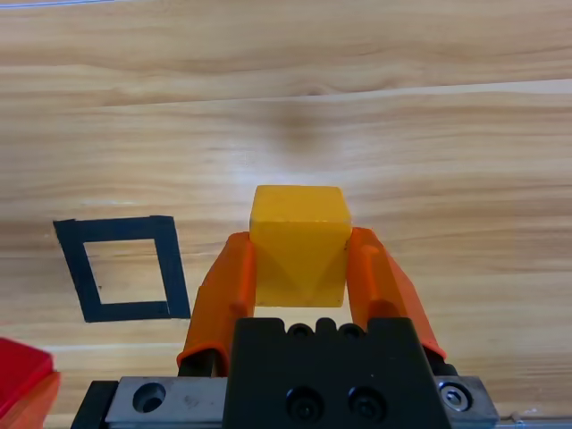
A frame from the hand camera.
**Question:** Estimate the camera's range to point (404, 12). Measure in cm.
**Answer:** 22.7 centimetres.

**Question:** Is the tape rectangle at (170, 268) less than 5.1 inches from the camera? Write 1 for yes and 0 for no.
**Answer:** 0

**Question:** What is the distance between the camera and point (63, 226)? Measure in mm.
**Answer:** 290 millimetres.

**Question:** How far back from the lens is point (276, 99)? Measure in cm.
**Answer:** 24.9 centimetres.

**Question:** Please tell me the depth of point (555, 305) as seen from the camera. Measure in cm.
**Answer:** 31.2 centimetres.

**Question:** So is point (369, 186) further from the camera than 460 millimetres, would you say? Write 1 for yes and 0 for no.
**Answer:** 0

